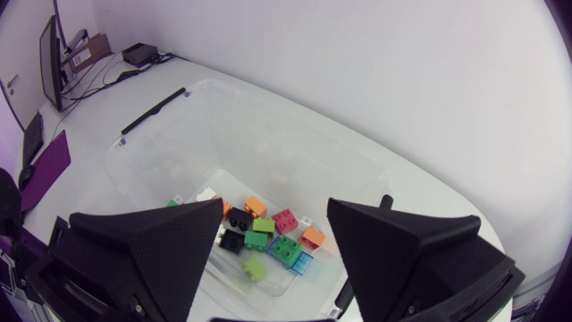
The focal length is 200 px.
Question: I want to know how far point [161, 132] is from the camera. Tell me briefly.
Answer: 237 millimeters.

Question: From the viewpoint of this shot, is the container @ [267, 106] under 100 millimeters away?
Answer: No.

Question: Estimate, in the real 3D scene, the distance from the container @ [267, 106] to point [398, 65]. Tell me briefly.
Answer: Somewhere around 292 millimeters.

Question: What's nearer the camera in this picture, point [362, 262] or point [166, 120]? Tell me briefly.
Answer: Going with point [362, 262].

